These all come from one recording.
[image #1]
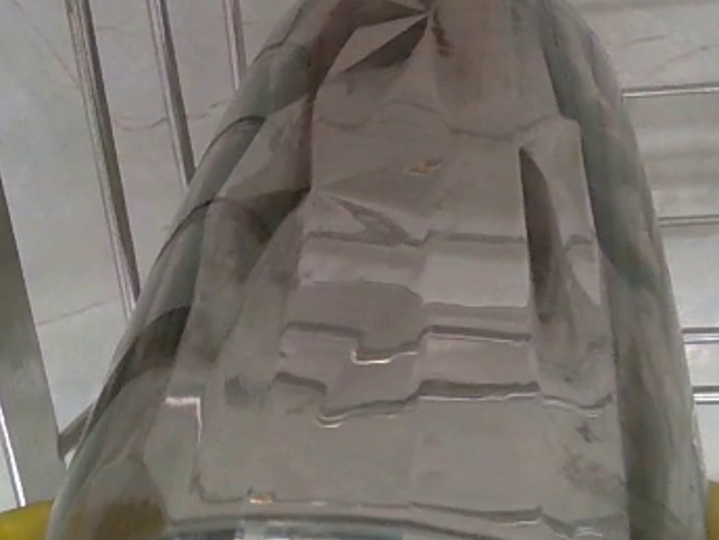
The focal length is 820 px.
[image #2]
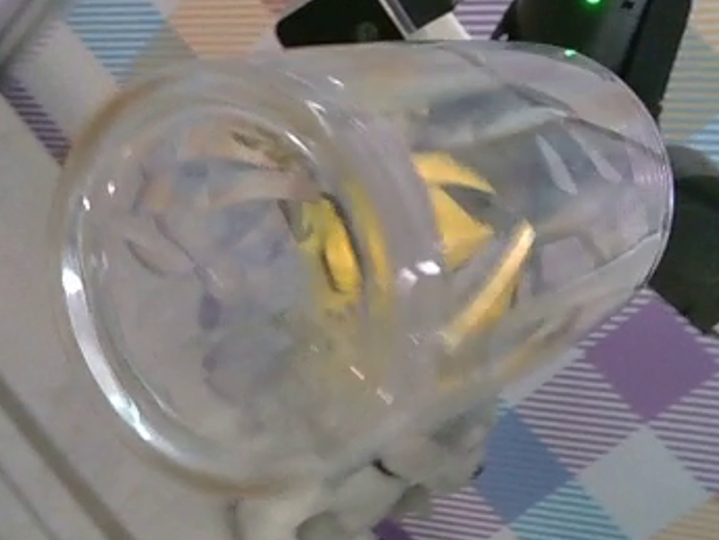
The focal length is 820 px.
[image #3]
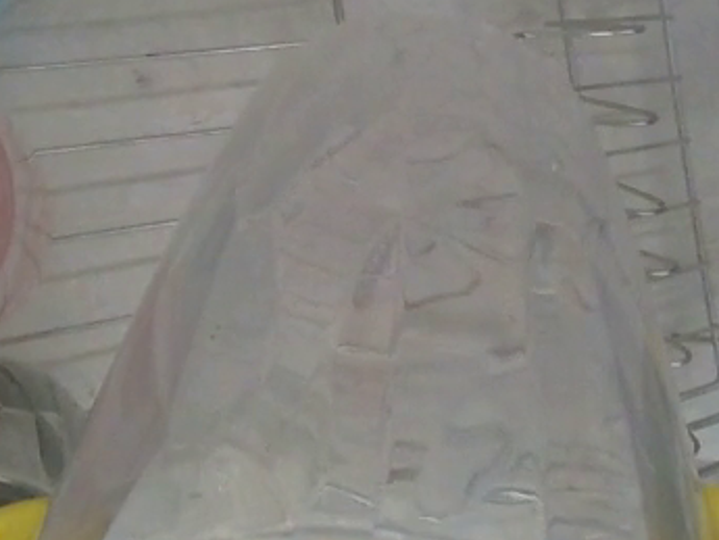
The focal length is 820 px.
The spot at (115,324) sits 0.308 m from the camera.
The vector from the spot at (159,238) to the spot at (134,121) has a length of 0.045 m.
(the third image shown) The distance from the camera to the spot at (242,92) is 0.325 m.
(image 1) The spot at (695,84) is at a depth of 0.197 m.
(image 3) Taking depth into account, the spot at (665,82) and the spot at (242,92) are 0.222 m apart.
